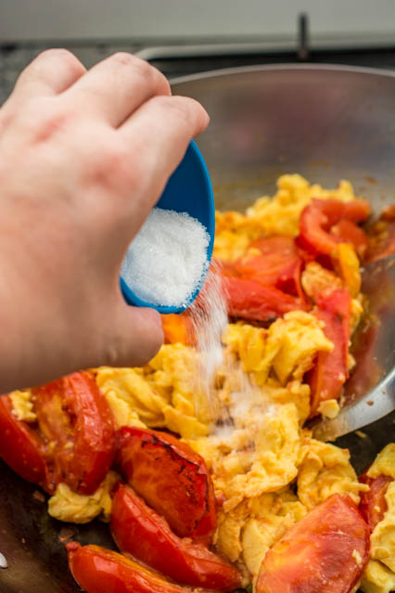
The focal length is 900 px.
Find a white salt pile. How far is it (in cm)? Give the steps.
Location: (167, 258)
Endpoints: (151, 303), (184, 212)
Apparent size = sqrt((184 - 151)**2 + (303 - 212)**2) = 97 px
Physical size ~ 3.6 cm
Depth = focal length * physical size / apparent size = 900 * 3.6 / 97 = 33.4 cm
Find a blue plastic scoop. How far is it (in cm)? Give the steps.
Location: (191, 203)
Endpoints: (159, 311), (198, 149)
Apparent size = sqrt((198 - 159)**2 + (311 - 149)**2) = 167 px
Physical size ~ 6.3 cm
Depth = focal length * physical size / apparent size = 900 * 6.3 / 167 = 34.0 cm
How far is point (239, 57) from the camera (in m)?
0.64
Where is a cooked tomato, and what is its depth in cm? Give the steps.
Location: (338, 356)
Endpoints: (313, 415), (338, 289)
Apparent size = sqrt((338 - 313)**2 + (415 - 289)**2) = 128 px
Physical size ~ 6.2 cm
Depth = focal length * physical size / apparent size = 900 * 6.2 / 128 = 43.6 cm
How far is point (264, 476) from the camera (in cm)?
39.9
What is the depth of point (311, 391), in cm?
43.2
